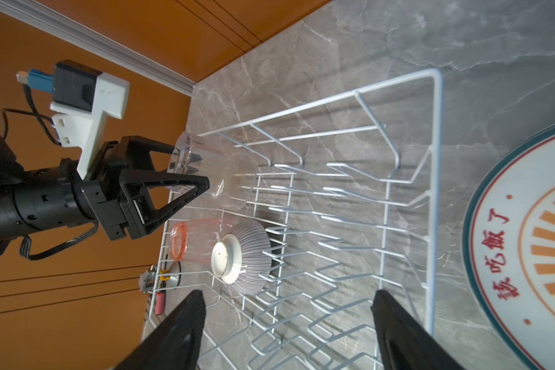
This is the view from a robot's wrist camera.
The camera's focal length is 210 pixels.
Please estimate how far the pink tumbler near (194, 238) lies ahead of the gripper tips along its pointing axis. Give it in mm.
222 millimetres
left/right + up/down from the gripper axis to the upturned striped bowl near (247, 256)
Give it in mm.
64 millimetres left; 147 millimetres down
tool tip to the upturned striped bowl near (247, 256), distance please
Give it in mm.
234 millimetres
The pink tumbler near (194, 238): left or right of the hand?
left
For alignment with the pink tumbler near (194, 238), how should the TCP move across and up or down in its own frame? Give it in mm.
165 millimetres left; 159 millimetres down
